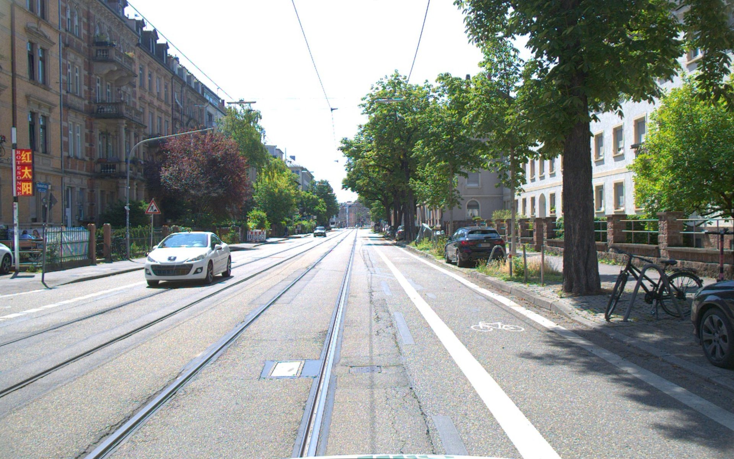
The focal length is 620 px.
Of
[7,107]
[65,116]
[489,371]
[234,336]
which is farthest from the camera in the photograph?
[65,116]

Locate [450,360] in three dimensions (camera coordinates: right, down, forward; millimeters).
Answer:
(839, 1390, 6705)

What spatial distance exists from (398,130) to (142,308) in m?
41.0

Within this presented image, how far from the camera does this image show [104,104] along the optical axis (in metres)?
40.7

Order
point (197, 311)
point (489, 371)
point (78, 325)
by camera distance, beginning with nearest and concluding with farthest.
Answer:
1. point (489, 371)
2. point (78, 325)
3. point (197, 311)

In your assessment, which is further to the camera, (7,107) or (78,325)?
(7,107)

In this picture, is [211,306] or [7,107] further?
[7,107]

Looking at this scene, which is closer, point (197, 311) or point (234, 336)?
point (234, 336)

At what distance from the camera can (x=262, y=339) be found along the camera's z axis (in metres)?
8.03

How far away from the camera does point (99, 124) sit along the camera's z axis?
41410 mm

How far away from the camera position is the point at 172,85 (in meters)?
58.6

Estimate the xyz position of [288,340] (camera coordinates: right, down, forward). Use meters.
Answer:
(-1.09, 1.40, 7.96)

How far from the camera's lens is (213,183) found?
45.6 m

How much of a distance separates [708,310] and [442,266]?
15.3 meters

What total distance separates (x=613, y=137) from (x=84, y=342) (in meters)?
33.1

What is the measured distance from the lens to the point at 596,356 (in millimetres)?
6980

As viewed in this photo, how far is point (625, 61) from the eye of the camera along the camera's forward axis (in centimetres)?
1039

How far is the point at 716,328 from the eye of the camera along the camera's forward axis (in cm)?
670

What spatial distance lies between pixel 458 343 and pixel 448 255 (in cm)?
1818

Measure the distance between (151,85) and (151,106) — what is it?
1.99 meters

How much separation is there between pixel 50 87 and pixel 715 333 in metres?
36.7

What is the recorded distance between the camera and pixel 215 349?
7549 mm

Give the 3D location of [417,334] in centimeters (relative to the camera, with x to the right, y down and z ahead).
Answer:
(59, 139, 827)
